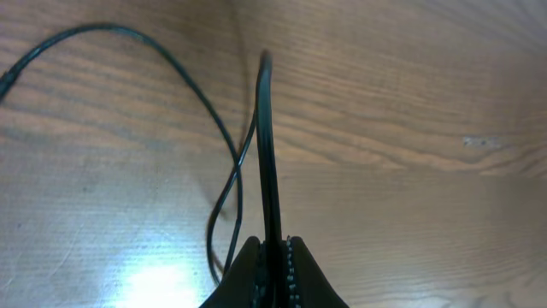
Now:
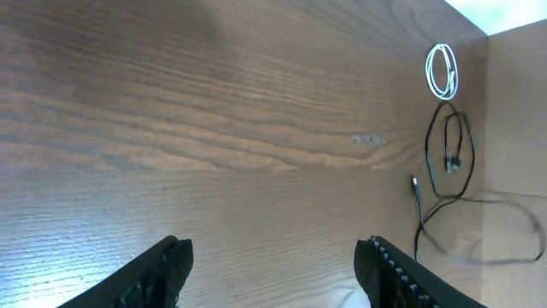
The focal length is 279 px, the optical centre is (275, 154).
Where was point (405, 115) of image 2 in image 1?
[526, 117]
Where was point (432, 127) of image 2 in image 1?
out of view
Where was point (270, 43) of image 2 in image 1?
[386, 40]
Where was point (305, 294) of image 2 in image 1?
[402, 297]
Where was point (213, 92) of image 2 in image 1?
[331, 90]
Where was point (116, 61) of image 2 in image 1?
[255, 60]
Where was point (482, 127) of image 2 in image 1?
out of view
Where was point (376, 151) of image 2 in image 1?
[488, 155]
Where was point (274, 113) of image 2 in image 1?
[385, 111]
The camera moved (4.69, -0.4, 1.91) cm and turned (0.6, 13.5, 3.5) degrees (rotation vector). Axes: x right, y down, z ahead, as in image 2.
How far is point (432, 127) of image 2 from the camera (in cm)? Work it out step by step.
In image 1: out of view, so can't triangulate
Depth by eye ≈ 54.6 cm
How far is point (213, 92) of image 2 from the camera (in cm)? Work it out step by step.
In image 1: (331, 90)
Lens distortion: small
With the camera's turn undone = (331, 90) rotated by (-0.6, -13.5, -3.5) degrees = (261, 93)
Parallax in x = 261 - 213 = 48 px
Pixels from centre = 261 - 275 = -14 px
Depth = (focal length · move right - pixels from centre · move ahead) / parallax = (279 · 4.69 - (-14) · 1.91) / 48 = (1308.51 - (-26.74)) / 48 = 1335.25 / 48 = 27.8 cm
